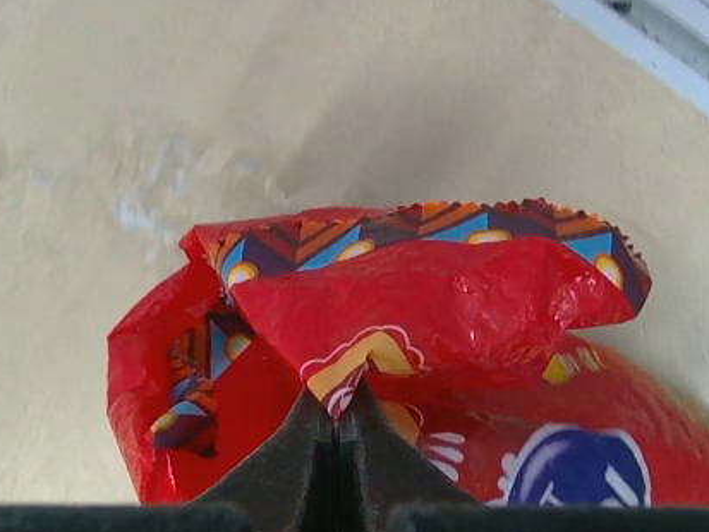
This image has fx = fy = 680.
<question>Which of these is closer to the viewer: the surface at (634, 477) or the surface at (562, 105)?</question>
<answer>surface at (634, 477)</answer>
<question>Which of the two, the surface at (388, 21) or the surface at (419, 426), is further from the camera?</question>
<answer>surface at (388, 21)</answer>
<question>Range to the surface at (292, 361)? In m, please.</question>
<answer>0.133</answer>
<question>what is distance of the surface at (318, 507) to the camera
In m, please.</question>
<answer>0.076</answer>
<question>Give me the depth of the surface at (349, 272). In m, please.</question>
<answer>0.146</answer>
